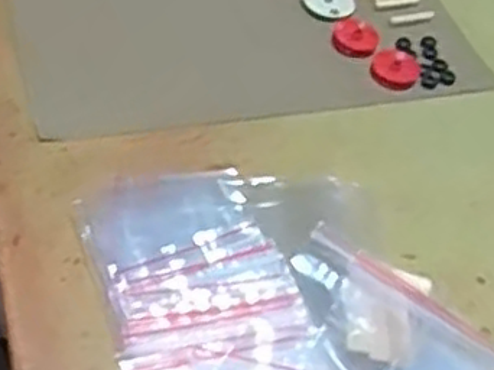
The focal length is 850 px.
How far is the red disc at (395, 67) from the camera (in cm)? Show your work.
Opposite edges: (369, 69), (420, 69)
Actual size: about 3.1 cm
Size in the image = 420 - 369 = 51 px
Depth = focal length * actual size / size in the image = 850 * 3.1 / 51 = 51.7 cm
